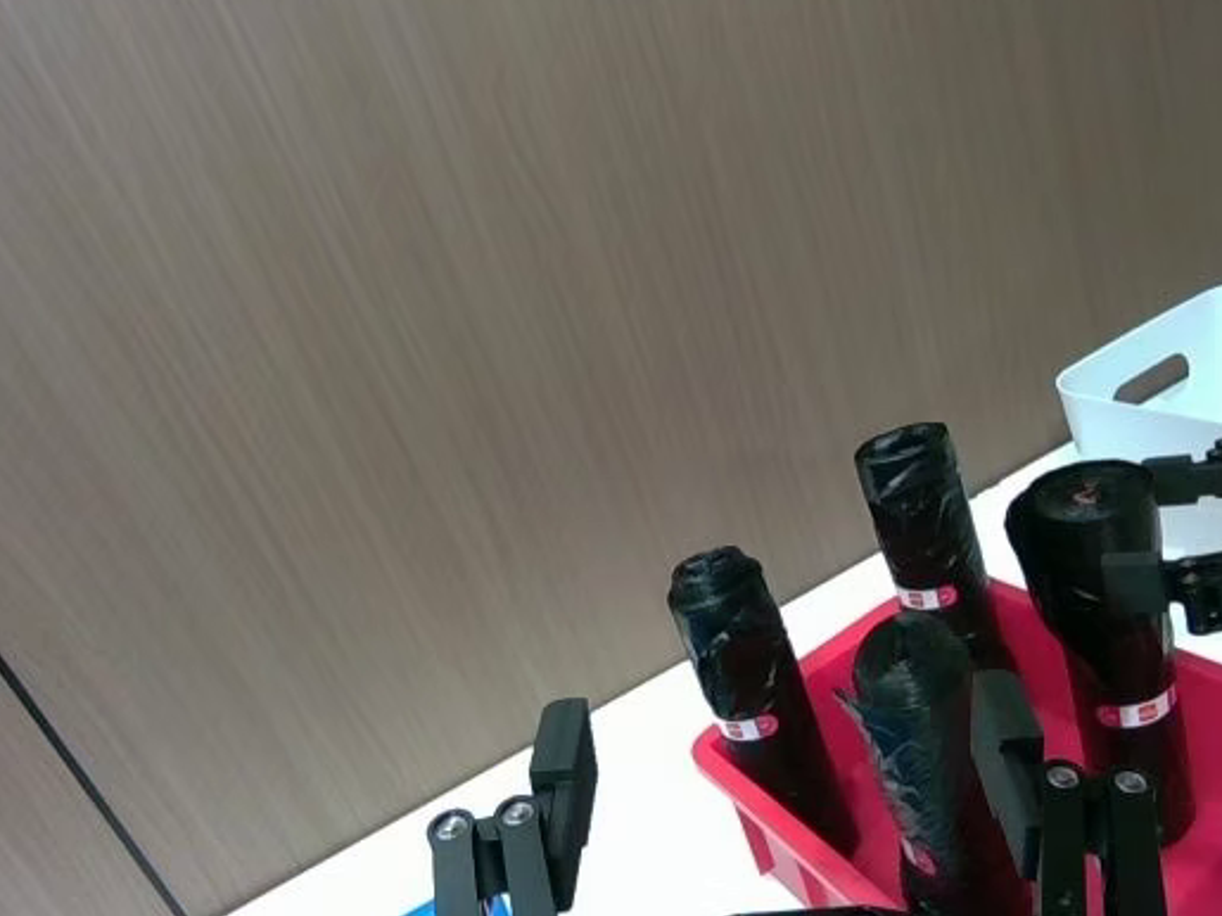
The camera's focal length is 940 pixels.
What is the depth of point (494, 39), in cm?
50.1
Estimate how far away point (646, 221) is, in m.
0.56
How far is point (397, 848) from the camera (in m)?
0.54
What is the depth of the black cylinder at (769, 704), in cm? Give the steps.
Real span ≈ 4.0 cm
Edges: (719, 723), (806, 691)
Span in pixels = √((806 − 719)² + (723 − 691)²) = 93 px
Distance from the camera = focal length × real span / span in pixels = 940 × 4.0 / 93 = 40.4 cm
